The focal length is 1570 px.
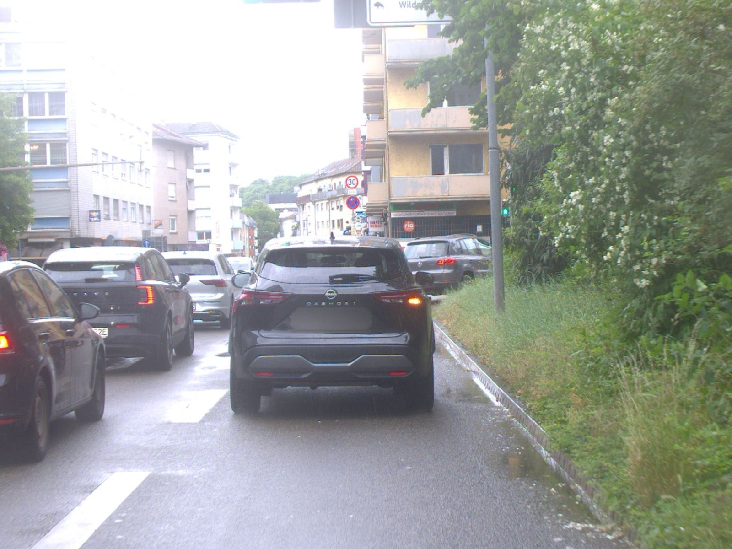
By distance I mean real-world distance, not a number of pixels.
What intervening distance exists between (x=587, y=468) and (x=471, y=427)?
11.7 feet

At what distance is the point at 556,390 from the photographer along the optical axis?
13.0 m

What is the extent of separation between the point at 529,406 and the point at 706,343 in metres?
3.74

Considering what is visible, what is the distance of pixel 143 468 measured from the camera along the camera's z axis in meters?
10.8

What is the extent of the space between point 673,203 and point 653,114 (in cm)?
160

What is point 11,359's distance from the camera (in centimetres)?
1057

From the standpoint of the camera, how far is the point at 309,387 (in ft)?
43.2

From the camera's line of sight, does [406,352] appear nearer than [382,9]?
Yes

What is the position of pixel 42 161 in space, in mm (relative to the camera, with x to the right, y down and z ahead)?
(-15314, -5311, 74294)

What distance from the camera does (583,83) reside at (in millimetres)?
10997

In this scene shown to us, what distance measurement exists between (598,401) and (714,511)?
3.87 meters

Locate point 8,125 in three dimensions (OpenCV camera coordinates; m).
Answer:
(-16.92, -7.00, 74.21)

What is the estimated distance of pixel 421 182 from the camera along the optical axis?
66.4 meters

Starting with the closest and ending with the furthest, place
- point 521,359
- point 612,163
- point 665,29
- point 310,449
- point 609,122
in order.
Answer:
1. point 665,29
2. point 612,163
3. point 609,122
4. point 310,449
5. point 521,359

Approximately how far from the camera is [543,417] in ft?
40.9

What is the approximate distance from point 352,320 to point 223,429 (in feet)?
4.59

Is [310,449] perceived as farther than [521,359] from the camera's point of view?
No

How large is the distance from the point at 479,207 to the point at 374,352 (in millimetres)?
54861

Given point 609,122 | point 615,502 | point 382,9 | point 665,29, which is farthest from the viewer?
point 382,9

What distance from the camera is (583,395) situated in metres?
11.3

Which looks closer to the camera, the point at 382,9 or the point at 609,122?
the point at 609,122

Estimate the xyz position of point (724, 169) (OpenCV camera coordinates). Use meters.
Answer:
(2.07, -0.60, 9.05)

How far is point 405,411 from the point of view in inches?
523
